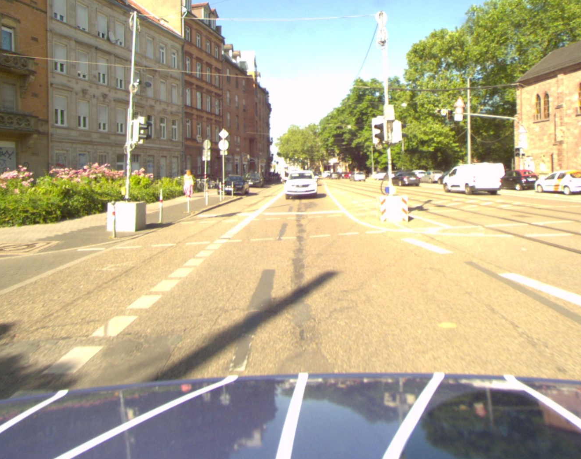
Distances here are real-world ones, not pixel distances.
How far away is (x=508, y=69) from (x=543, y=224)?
43608 millimetres

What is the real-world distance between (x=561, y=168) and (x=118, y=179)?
33.2 metres

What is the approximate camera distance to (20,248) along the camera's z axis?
9.45 metres

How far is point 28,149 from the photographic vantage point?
2351 centimetres

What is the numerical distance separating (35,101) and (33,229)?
1635 cm

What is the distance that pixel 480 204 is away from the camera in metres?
20.3

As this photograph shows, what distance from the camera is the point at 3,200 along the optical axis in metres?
12.4

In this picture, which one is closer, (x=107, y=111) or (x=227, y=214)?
(x=227, y=214)

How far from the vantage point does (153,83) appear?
114ft

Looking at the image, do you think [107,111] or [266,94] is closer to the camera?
[107,111]

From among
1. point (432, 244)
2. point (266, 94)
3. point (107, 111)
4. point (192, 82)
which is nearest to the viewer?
point (432, 244)

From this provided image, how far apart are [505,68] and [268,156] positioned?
135 ft

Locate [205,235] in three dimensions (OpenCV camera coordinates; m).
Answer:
(-2.28, 0.10, 11.09)

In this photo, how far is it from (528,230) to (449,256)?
4.86m

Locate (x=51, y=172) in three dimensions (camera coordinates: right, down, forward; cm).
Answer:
(-1513, -371, 2580)

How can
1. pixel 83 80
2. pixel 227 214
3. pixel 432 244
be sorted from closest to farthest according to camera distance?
pixel 432 244 < pixel 227 214 < pixel 83 80

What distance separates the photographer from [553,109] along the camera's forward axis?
105 feet

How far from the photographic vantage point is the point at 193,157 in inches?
1631

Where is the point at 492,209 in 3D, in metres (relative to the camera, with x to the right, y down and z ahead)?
(9.12, -0.96, 17.74)

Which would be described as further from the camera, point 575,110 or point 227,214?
point 575,110

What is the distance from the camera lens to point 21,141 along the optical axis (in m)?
23.5

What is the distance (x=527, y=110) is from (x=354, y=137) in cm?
4110

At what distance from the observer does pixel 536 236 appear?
10.5 m
